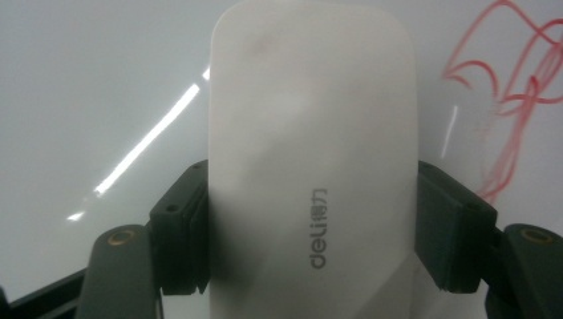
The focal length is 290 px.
- What depth does the camera see the red scribble at [511, 99] at?
A) 12 centimeters
B) 8 centimeters
- A) 12 centimeters
- From the camera's point of view, is the eraser at [312, 165] more than 5.7 centimeters away?
A) No
B) Yes
- B) Yes
- Depth of the spot at [396, 101] from the viewer?
A) 13 centimeters
B) 8 centimeters
C) 3 centimeters
D) 5 centimeters
- B) 8 centimeters
- Need to know if the spot at [478, 112] is further from the camera than the spot at [418, 237].
A) No
B) Yes
- B) Yes
